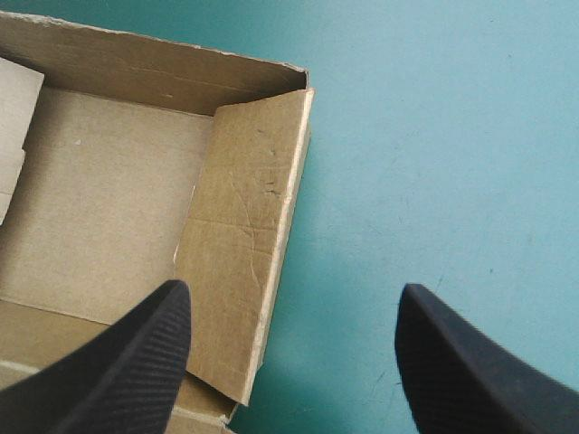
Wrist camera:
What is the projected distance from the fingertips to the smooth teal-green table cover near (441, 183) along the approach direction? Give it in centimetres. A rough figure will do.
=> 22 centimetres.
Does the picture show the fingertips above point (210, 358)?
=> Yes.
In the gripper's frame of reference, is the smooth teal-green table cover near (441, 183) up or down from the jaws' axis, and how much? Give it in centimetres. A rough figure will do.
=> Down 4 centimetres.
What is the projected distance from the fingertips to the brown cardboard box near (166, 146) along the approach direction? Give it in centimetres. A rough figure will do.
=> 25 centimetres.
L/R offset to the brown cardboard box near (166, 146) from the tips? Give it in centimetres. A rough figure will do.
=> Left 10 centimetres.
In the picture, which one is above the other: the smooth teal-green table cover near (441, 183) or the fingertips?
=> The smooth teal-green table cover near (441, 183).
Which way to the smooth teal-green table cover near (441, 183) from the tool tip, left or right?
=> Right.
